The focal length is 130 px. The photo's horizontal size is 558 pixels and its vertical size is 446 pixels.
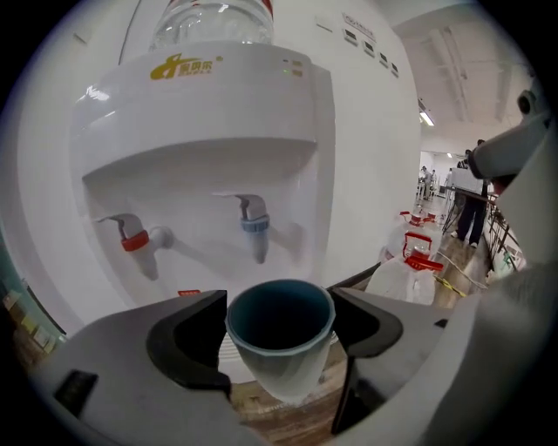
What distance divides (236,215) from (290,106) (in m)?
0.12

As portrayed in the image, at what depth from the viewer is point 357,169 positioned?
0.49m

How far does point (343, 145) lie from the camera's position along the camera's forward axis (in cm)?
43.8

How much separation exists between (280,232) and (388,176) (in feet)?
2.55

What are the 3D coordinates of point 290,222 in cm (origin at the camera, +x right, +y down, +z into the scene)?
(1.4, -0.1, 17.0)

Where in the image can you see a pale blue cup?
(282,335)

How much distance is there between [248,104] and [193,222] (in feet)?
0.42

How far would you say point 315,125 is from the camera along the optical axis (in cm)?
10.8

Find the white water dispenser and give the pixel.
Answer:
(200, 113)

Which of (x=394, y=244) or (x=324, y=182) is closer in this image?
(x=324, y=182)

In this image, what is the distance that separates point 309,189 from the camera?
0.470ft

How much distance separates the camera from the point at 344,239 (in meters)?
0.60

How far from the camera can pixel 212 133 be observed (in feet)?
0.27

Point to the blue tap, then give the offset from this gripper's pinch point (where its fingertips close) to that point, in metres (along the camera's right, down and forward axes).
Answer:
(255, 227), offset (-0.028, -0.050, -0.007)

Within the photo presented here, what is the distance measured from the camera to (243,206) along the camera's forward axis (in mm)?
100

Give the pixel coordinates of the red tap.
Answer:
(133,240)

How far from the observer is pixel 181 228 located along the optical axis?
13.0 centimetres

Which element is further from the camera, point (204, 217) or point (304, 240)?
point (304, 240)

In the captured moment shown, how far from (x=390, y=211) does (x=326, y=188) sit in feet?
2.76

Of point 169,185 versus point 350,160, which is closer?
point 169,185

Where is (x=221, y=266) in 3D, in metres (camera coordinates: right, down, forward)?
(-0.077, 0.059, 0.162)
